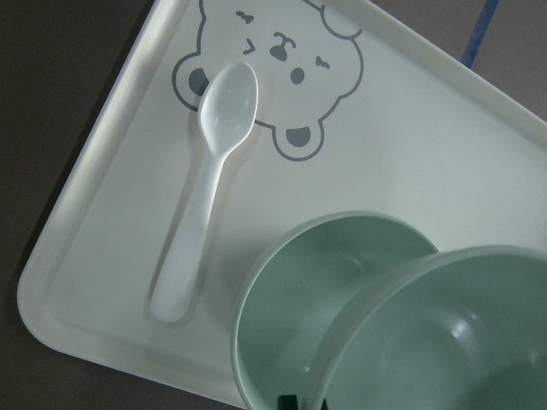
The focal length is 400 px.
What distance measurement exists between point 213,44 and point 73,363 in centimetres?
20.5

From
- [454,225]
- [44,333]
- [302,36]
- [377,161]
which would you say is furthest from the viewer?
[454,225]

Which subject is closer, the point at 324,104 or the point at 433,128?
the point at 324,104

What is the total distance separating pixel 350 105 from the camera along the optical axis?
263 mm

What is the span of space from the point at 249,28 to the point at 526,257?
7.65 inches

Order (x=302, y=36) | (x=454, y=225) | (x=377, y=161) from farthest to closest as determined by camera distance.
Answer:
(x=454, y=225)
(x=377, y=161)
(x=302, y=36)

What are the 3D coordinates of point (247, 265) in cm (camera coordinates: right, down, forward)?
(-1.7, 3.8, 25.4)

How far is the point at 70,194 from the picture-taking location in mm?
220

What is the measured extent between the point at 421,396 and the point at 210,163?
0.165 meters

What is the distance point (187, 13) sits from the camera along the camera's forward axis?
0.232m

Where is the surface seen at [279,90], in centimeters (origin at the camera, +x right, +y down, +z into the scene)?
(0.4, -7.3, 25.0)

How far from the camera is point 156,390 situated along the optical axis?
0.245m

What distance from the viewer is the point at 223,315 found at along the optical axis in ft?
0.830

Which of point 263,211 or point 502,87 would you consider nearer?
point 263,211

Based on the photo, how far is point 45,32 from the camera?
0.216 m

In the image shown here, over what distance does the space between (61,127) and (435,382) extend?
0.237m

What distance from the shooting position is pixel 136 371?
240 millimetres

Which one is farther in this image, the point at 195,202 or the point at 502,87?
the point at 502,87

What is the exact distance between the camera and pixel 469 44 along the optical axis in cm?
28.3

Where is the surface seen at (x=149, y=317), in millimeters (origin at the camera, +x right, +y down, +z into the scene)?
(-76, 67, 241)

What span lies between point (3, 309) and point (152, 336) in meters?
0.083

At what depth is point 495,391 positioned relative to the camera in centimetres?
18.9
